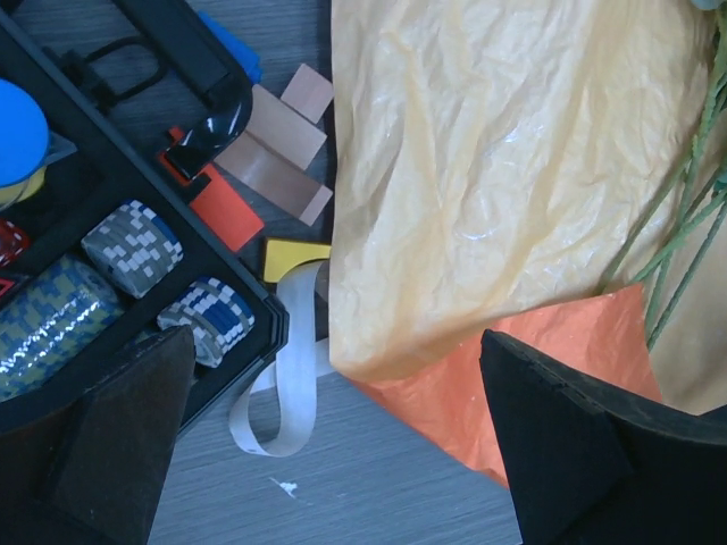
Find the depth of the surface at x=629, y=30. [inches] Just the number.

14

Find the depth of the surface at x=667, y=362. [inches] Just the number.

16

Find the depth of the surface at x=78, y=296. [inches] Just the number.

9

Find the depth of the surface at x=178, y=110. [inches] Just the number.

11

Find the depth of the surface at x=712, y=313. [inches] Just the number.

16

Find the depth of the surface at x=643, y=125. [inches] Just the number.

14

